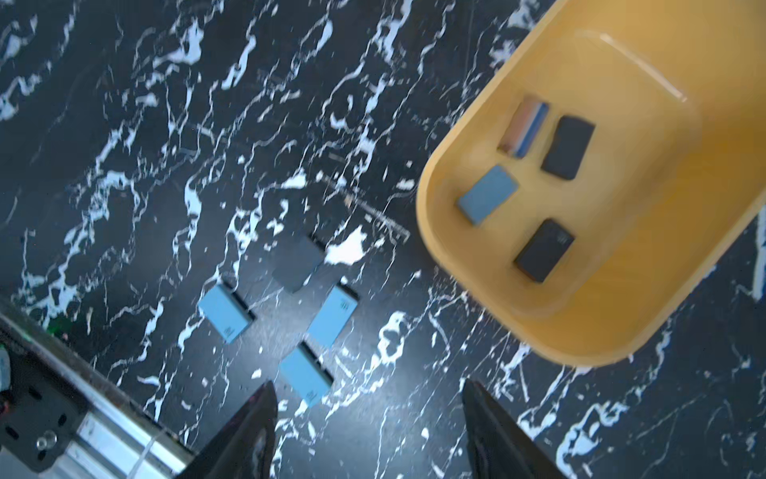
> Looking at the blue-grey eraser at pixel (496, 187), how wide is it in millimetres? Answer in a sentence.
Width-wise, the blue-grey eraser at pixel (496, 187) comes in at 25 mm.
> For the blue eraser at pixel (328, 323), is its width over 40 mm? Reply YES or NO.
NO
> Figure out the length of the blue eraser at pixel (328, 323). Answer in millimetres. Answer in a sentence.
Based on the photo, the length of the blue eraser at pixel (328, 323) is estimated at 46 mm.
